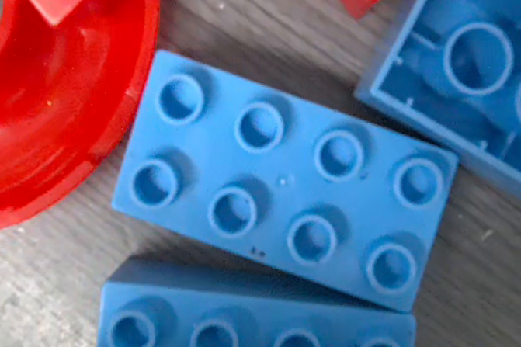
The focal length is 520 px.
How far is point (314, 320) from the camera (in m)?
0.10
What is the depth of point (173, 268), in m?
0.12
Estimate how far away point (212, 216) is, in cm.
9.9
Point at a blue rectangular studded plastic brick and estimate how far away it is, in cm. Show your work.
Position in the image: (264, 175)
Edge pixels: (133, 128), (436, 235)
Apparent span = √((436 − 133)² + (235 − 128)²) = 321 px
True span ≈ 6.3 cm
Depth = focal length × true span ÷ apparent span = 520 × 6.3 ÷ 321 = 10.2 cm
